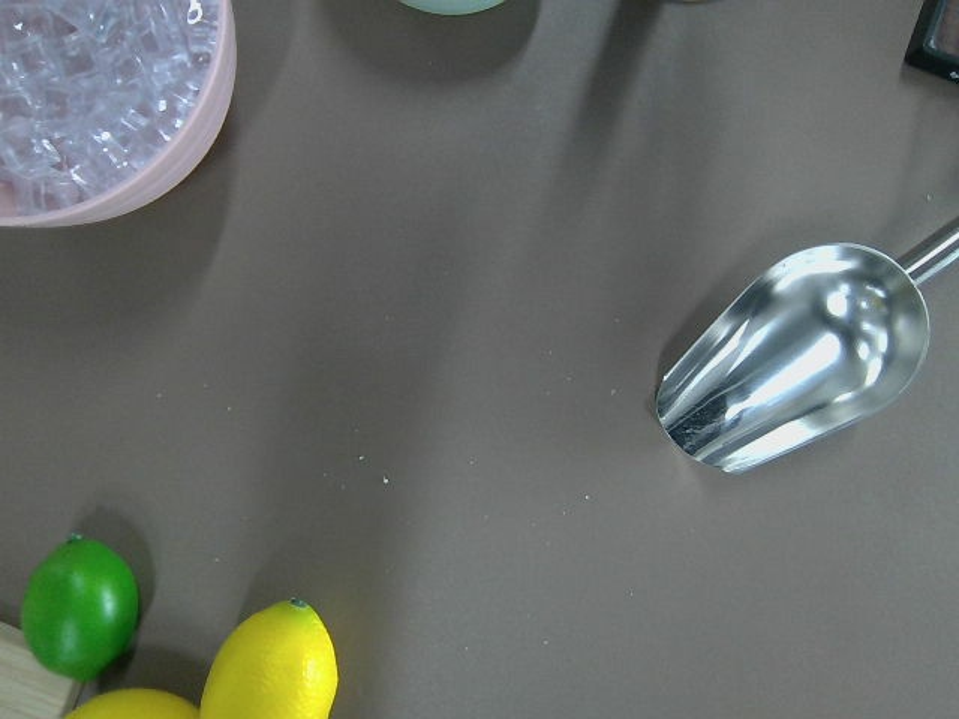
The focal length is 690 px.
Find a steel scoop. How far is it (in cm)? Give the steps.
Position in the image: (820, 343)
Endpoints: (658, 412), (920, 295)
Size in pixels = √((920 − 658)² + (412 − 295)²) = 287 px
Real size ≈ 15.0 cm
Depth = focal length × real size / size in pixels = 690 × 15.0 / 287 = 36.1 cm
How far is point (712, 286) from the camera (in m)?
0.411
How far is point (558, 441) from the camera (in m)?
0.405
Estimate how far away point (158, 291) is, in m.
0.405
